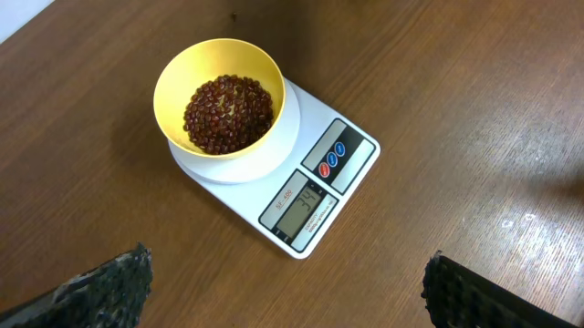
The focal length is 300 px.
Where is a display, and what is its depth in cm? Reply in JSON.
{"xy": [307, 200], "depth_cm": 30.7}
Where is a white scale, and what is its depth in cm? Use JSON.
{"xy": [286, 186], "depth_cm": 30.8}
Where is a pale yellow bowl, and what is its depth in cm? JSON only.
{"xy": [217, 57], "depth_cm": 30.0}
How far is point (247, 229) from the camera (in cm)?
31.7
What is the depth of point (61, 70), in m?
0.379
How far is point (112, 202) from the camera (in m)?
0.328
